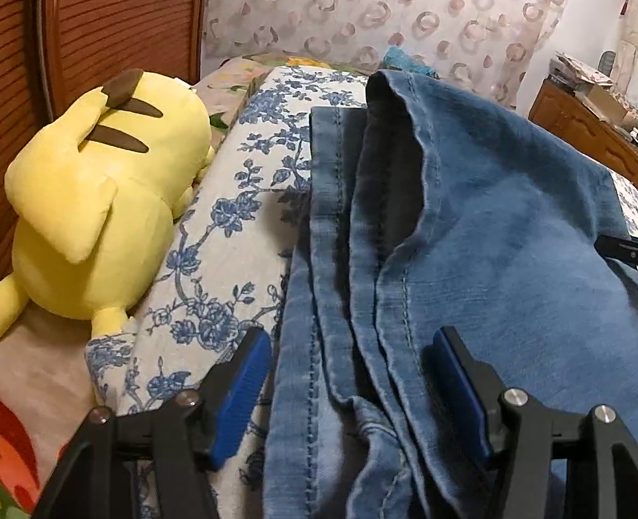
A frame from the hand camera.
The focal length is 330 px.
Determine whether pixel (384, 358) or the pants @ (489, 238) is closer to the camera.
Pixel (384, 358)
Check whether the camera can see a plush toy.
Yes
